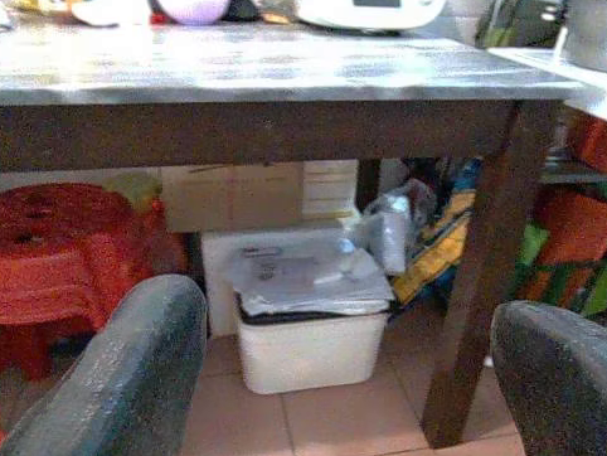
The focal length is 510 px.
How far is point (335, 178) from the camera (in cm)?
118.7
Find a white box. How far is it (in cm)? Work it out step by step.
Pixel: (286, 357)
Endpoints: (240, 356), (377, 351)
Apparent size = sqrt((377 - 240)^2 + (356 - 351)^2) = 137 px
Physical size ≈ 29.4 cm
Depth = focal length * physical size / apparent size = 510 * 29.4 / 137 = 109.4 cm
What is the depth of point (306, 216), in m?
1.220
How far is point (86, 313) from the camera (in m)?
0.780
